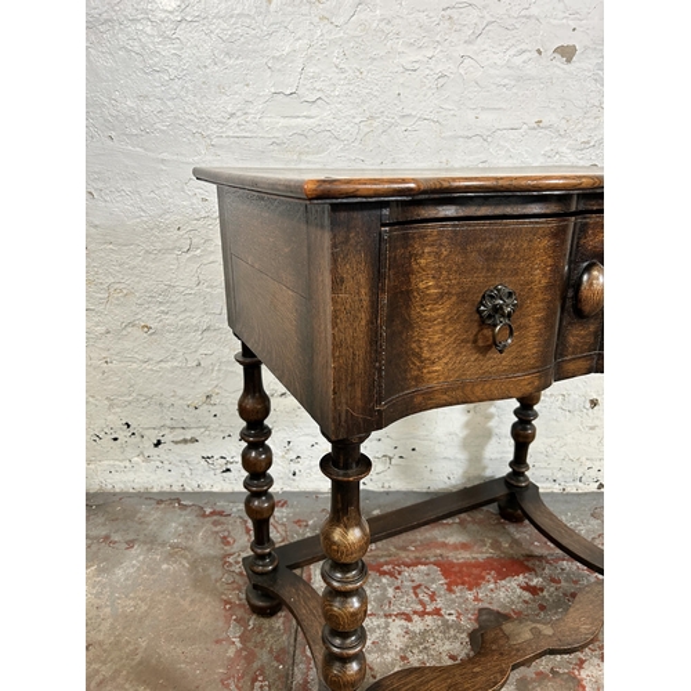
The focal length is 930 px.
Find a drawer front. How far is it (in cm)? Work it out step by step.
Position in the image: (451, 315)
Endpoints: (380, 405), (560, 217)
Size in the image = √((560 - 380)² + (405 - 217)²) = 260 px
Physical size ≈ 34.0 cm
Distance = focal length × physical size / size in the image = 930 × 34.0 / 260 = 121.6 cm
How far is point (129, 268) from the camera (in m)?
2.04
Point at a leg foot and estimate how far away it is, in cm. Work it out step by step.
Position in the image: (257, 478)
Endpoints: (243, 343), (266, 614)
Size in the image = √((266 - 243)² + (614 - 343)²) = 272 px
Physical size ≈ 49.7 cm
Distance = focal length × physical size / size in the image = 930 × 49.7 / 272 = 169.9 cm
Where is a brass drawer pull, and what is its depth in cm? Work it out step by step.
Position in the image: (499, 314)
Endpoints: (496, 285), (502, 351)
Size in the image = √((502 - 496)² + (351 - 285)²) = 66 px
Physical size ≈ 8.8 cm
Distance = focal length × physical size / size in the image = 930 × 8.8 / 66 = 124.0 cm
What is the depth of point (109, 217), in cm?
200.2
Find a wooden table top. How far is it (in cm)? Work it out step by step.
Position in the image: (402, 180)
Endpoints: (198, 177), (601, 180)
Size in the image = √((601 - 198)² + (180 - 177)²) = 403 px
Physical size ≈ 49.6 cm
Distance = focal length × physical size / size in the image = 930 × 49.6 / 403 = 114.5 cm
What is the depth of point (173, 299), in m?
2.07
